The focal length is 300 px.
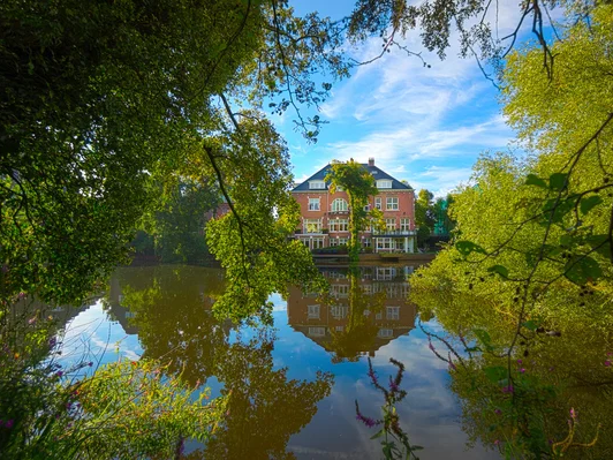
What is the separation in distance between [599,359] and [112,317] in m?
15.1

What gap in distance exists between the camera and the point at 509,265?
27.9 ft

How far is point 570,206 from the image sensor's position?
102 centimetres

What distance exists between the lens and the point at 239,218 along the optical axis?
18.6 feet

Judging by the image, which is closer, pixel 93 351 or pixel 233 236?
pixel 233 236

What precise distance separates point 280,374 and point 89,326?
738cm

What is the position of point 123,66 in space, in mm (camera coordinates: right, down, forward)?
(-2001, -1798, 3356)

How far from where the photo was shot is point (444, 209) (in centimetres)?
4572

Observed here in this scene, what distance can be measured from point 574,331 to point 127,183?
11.0 meters

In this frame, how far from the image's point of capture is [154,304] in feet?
45.6

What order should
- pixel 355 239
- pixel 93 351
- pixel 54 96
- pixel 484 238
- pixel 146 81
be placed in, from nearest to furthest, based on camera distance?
pixel 54 96 < pixel 146 81 < pixel 93 351 < pixel 484 238 < pixel 355 239

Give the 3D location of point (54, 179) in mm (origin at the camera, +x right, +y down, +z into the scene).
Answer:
(-2568, -517, 3142)

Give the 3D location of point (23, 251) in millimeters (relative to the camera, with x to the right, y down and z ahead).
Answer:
(-3077, 240, 3359)

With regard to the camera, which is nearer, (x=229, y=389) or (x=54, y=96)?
(x=54, y=96)

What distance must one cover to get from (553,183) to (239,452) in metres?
5.23

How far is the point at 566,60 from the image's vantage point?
6631 mm

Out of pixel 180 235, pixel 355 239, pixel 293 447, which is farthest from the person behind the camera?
pixel 180 235

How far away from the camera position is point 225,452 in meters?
4.45

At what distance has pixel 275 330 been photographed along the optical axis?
1038 cm

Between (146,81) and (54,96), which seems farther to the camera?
(146,81)

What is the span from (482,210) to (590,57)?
206 inches

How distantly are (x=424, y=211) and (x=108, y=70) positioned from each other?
49.1 meters

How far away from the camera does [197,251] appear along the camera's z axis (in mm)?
33008
